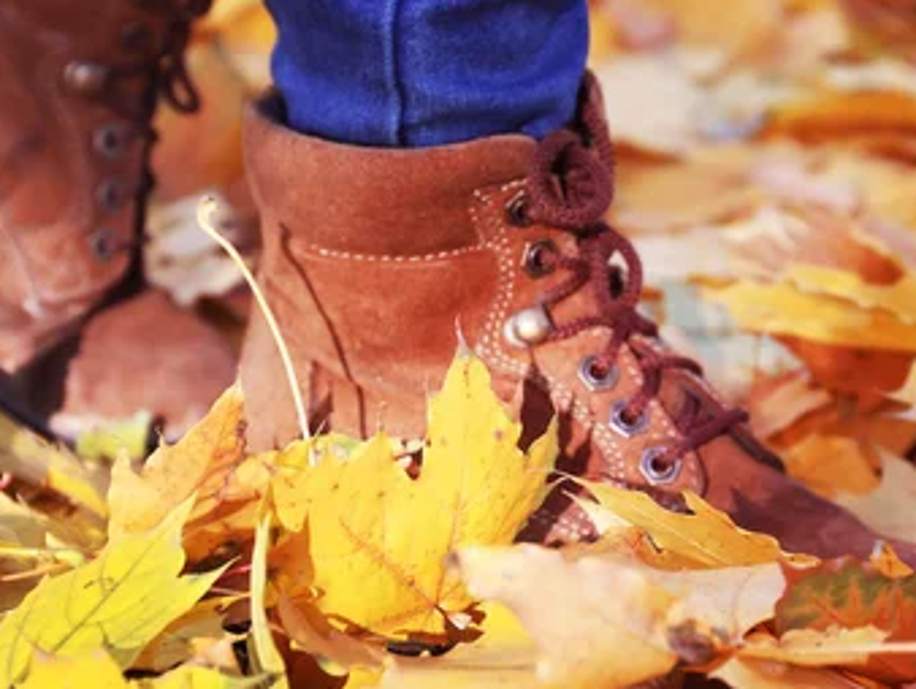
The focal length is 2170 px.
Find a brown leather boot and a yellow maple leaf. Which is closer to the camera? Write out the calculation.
Brown leather boot: pixel (502, 302), depth ≈ 84.5 cm
Yellow maple leaf: pixel (510, 660), depth ≈ 70.6 cm
Depths: 70.6 < 84.5
Closer: yellow maple leaf
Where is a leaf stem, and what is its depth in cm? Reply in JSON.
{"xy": [261, 297], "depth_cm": 84.3}
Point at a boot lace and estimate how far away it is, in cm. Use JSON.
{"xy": [608, 283], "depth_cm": 86.4}
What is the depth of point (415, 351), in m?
0.849
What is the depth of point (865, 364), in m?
1.037
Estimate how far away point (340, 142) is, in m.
0.826
